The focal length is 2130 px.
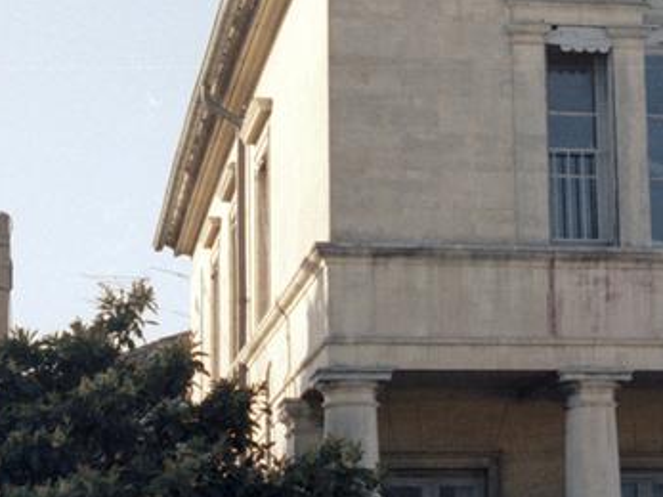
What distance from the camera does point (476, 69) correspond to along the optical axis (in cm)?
2353

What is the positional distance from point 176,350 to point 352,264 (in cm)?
208

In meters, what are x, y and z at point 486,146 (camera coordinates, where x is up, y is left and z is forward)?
(1.12, -1.70, 23.37)

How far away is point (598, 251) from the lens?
23.0 metres

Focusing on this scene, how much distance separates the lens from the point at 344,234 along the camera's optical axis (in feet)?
75.1

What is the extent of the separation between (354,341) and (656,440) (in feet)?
17.2

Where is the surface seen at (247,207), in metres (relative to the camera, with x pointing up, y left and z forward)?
(0.59, 1.21, 30.90)

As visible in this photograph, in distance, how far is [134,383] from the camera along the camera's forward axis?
22455 mm

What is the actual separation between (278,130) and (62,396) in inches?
257

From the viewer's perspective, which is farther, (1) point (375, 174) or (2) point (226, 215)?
(2) point (226, 215)

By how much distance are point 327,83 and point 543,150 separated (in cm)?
250

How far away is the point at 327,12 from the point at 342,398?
14.0 feet

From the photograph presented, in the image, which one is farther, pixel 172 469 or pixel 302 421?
pixel 302 421

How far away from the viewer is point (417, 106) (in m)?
23.4

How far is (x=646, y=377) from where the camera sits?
80.1 ft

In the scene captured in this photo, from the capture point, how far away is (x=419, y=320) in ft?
74.5

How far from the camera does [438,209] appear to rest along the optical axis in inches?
911

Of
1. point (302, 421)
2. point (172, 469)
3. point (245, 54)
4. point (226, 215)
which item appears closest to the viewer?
point (172, 469)

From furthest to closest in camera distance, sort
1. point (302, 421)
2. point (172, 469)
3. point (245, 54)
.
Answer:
1. point (245, 54)
2. point (302, 421)
3. point (172, 469)

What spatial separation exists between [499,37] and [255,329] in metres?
7.66

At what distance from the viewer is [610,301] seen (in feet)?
75.4

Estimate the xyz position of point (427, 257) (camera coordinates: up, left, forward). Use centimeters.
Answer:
(-9, -102, 2281)

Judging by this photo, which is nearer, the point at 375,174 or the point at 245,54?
the point at 375,174
